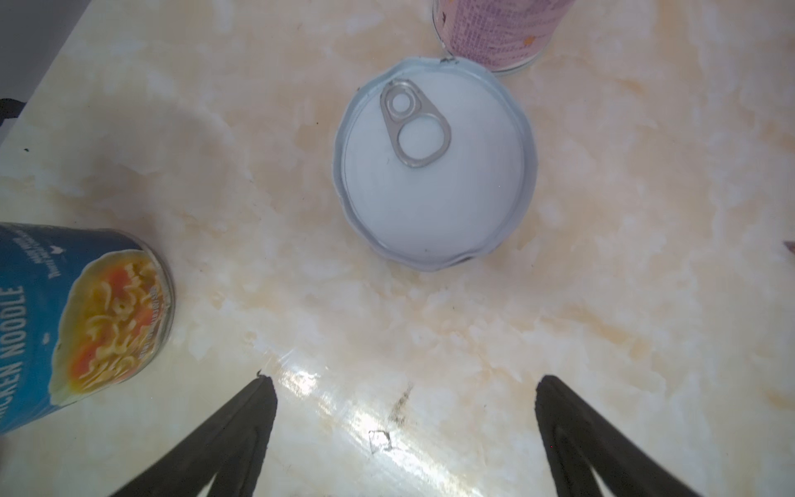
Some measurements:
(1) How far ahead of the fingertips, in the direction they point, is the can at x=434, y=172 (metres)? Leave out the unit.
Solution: 0.041
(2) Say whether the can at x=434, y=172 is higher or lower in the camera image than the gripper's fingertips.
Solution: higher
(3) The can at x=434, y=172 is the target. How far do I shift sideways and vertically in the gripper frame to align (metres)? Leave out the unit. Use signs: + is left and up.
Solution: [-0.013, 0.061]
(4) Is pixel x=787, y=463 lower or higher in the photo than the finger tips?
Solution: lower
